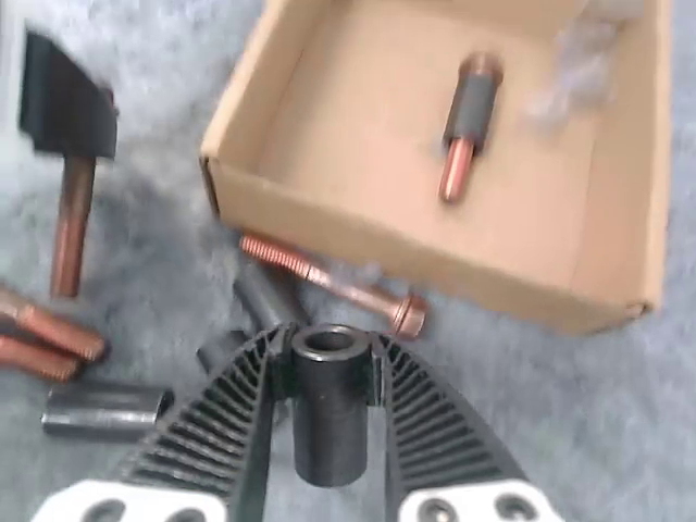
Which is further into the scene, the loose bolt or the black sleeve? Return JSON.
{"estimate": "loose bolt"}

Give me the direct distance from the black sleeve at pixel (326, 419) to the loose bolt at pixel (332, 285). Measure in inches. No need to be exact. Return JSON.
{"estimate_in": 3}

